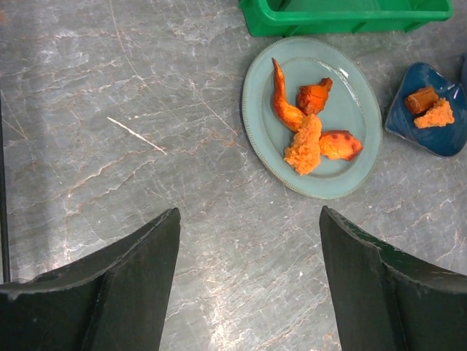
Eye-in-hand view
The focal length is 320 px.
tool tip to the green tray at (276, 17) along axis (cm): 28.8
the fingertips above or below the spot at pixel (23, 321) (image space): above
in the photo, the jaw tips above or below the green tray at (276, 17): below
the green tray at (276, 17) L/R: right
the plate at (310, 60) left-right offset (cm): right 8.1
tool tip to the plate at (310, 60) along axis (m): 0.320
